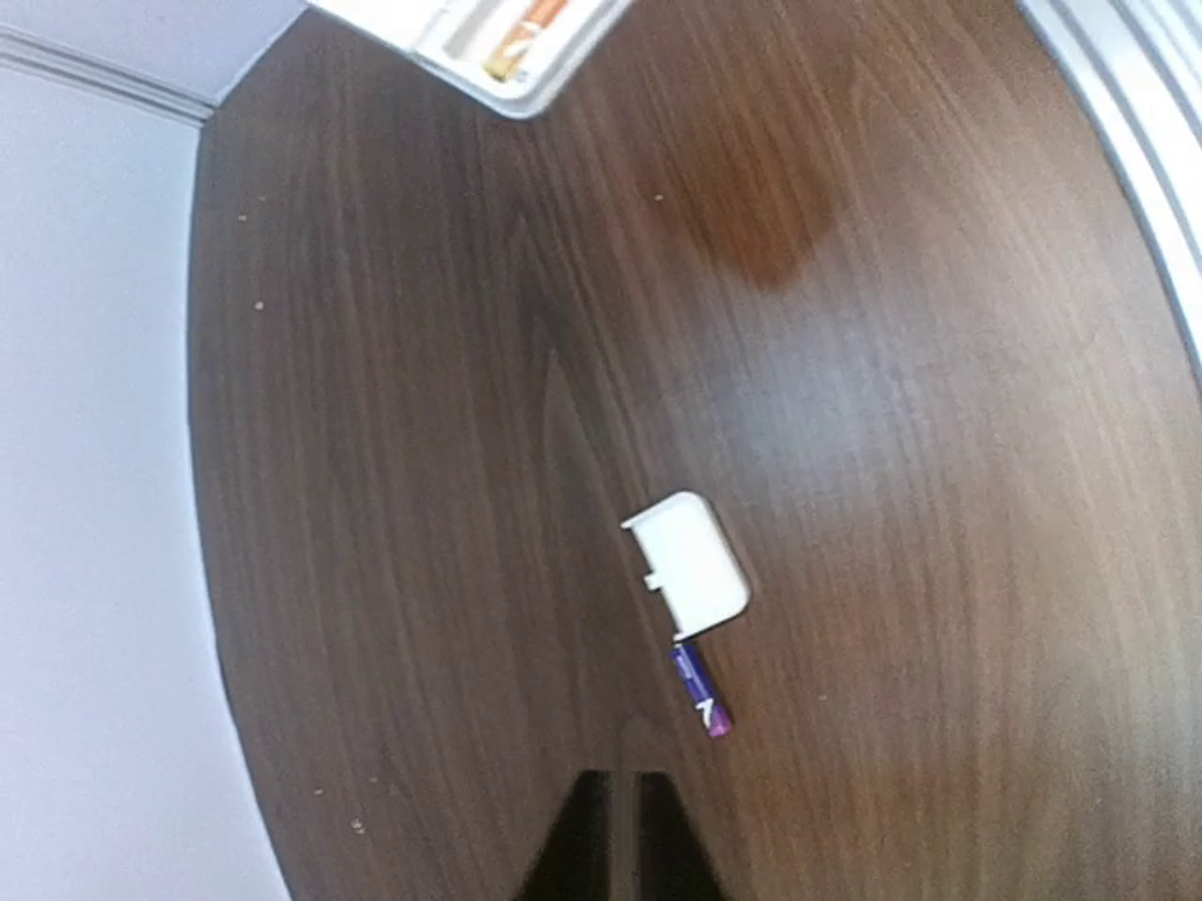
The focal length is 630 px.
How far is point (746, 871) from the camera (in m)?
0.25
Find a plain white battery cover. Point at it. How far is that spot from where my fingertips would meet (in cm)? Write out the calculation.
Where the fingertips would meet: at (623, 796), depth ≈ 9.3 cm
Plain white battery cover: at (699, 580), depth ≈ 26.2 cm
Forward = object depth − fingertip depth = 26.2 − 9.3 = 16.9 cm
Right of the fingertips ≈ 3.4 cm
Down from the fingertips ≈ -0.6 cm
Total distance = √(forward² + right² + down²) = √(16.9² + 3.4² + (-0.6)²) = 17.2 cm
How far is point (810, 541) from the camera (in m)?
0.24
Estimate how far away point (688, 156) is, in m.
0.27
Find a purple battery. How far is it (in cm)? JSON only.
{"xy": [686, 657], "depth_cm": 26.8}
